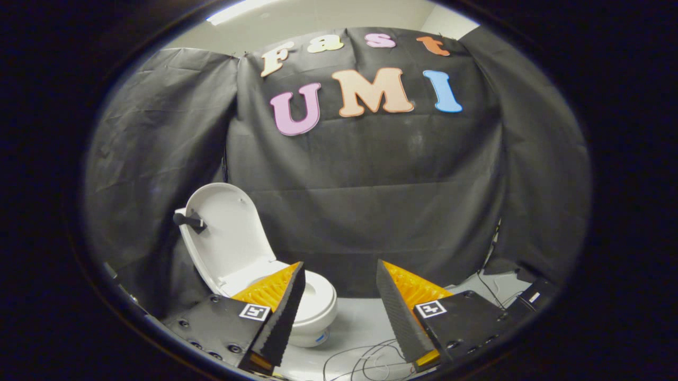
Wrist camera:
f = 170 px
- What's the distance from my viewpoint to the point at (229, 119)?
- It's roughly 78.6 centimetres from the lens.
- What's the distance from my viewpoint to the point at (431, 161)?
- It's roughly 68.9 centimetres from the lens.
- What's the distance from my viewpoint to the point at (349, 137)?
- It's roughly 72.3 centimetres from the lens.
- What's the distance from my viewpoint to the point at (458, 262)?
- It's roughly 75.0 centimetres from the lens.
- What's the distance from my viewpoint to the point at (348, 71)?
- It's roughly 62.2 centimetres from the lens.
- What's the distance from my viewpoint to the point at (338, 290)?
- It's roughly 89.5 centimetres from the lens.
